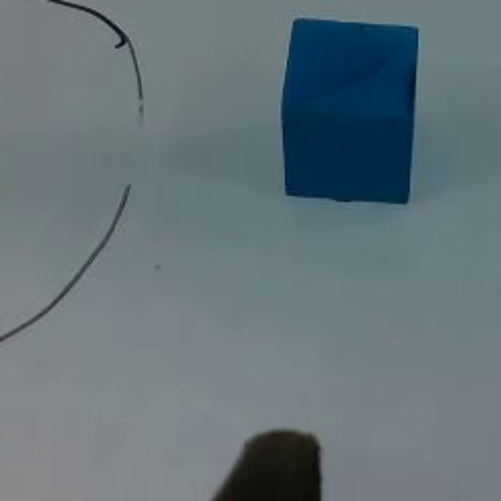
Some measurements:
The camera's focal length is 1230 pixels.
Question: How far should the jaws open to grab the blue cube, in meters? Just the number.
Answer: 0.049

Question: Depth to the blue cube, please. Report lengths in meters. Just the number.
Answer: 0.443

